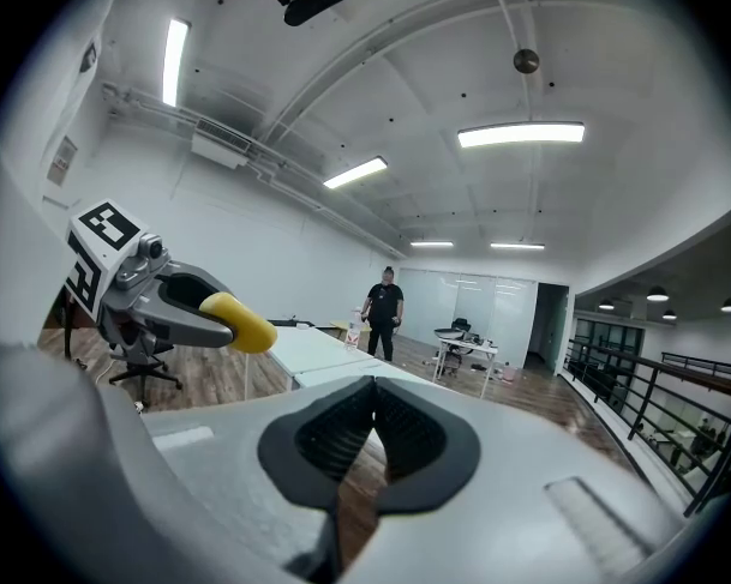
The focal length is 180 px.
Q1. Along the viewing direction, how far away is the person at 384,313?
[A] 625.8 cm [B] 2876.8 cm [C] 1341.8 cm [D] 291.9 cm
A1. D

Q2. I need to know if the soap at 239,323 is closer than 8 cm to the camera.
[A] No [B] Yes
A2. A

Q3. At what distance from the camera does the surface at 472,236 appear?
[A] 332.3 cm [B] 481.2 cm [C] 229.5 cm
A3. B

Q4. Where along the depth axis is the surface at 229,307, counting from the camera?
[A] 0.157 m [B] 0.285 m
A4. A

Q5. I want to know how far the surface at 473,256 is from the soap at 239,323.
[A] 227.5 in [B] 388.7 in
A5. A

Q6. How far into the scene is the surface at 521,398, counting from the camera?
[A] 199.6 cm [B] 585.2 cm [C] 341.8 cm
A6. A

